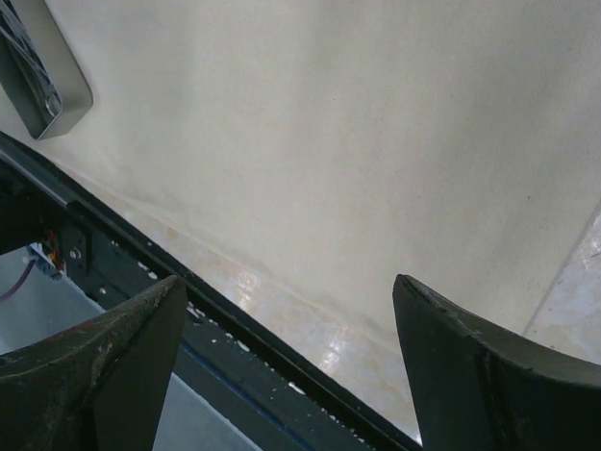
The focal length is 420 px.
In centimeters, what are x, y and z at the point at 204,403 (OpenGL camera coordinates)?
(-10.9, -20.1, -46.8)

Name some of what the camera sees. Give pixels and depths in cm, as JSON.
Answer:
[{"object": "cloth wrap", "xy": [373, 137], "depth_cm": 24.8}]

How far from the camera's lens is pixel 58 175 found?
48.2 centimetres

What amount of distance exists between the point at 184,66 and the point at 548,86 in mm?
236

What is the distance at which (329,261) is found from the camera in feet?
0.989

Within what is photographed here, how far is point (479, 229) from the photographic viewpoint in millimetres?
236

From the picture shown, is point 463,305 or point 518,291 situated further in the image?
point 463,305

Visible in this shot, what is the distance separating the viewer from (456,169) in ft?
0.753

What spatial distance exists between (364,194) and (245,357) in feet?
0.732

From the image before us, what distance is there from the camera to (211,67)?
0.291m

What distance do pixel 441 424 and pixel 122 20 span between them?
34.7 centimetres

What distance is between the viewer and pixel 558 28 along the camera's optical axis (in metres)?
0.183

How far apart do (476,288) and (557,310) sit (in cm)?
4.3

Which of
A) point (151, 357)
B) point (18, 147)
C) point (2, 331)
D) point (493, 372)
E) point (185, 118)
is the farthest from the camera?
point (2, 331)

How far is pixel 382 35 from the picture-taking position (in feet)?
0.732

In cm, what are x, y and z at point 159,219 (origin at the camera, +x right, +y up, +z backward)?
(-13.3, 0.5, -39.1)

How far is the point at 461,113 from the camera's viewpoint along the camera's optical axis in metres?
0.217

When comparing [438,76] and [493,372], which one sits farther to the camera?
[438,76]
